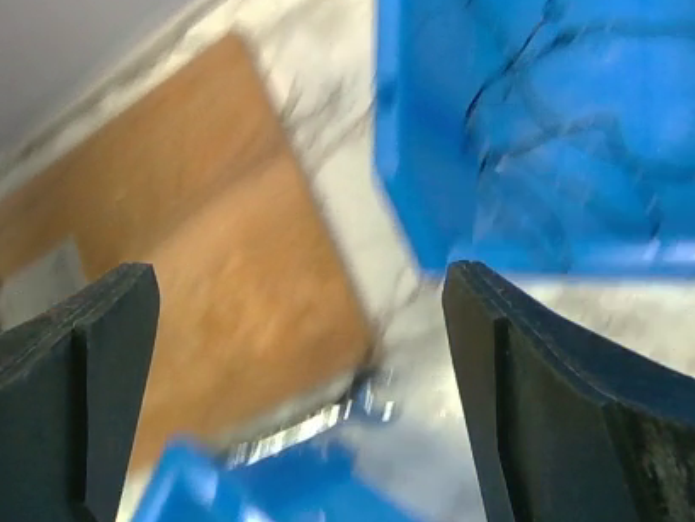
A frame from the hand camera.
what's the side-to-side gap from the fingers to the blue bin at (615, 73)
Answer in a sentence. The lateral shift required before the jaws line up with the blue bin at (615, 73) is 149 millimetres to the right.
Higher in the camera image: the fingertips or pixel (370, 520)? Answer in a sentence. In the camera image, the fingertips appear higher than pixel (370, 520).
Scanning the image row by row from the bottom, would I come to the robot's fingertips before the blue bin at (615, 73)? Yes.
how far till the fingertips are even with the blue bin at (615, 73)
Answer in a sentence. Looking down the gripper's axis, the fingertips are behind the blue bin at (615, 73) by 170 millimetres.
